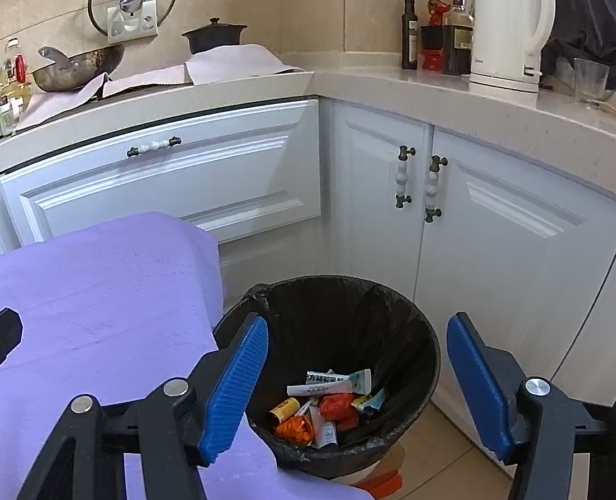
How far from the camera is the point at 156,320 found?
316mm

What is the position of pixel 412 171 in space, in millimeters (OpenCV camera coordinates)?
(185, -141, 587)

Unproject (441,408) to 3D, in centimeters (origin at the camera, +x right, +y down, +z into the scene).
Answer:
(31.7, 39.9, 74.3)

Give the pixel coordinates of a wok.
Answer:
(77, 68)

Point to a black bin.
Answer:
(413,319)

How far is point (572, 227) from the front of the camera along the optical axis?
1.092 feet

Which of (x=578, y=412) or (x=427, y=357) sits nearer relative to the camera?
(x=578, y=412)

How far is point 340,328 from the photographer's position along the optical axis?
504mm

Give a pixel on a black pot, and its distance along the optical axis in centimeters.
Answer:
(213, 35), 83.2 centimeters

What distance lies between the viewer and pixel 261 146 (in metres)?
0.766

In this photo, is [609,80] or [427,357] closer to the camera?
[427,357]

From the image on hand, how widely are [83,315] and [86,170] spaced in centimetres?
42.5

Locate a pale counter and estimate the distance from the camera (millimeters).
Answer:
[469,108], 396 millimeters

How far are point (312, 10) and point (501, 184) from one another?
0.886 m

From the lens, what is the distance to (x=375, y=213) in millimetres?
744

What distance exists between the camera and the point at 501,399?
0.066m

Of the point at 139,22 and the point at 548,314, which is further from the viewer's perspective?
the point at 139,22

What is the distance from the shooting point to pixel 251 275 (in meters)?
0.995

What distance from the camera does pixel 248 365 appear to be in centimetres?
10.1

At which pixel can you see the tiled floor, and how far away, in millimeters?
(446, 475), 646 millimeters

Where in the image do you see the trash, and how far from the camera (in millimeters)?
[330, 403], 445 millimeters

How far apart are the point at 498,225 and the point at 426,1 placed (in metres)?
0.841

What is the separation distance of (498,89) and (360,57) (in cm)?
48.5
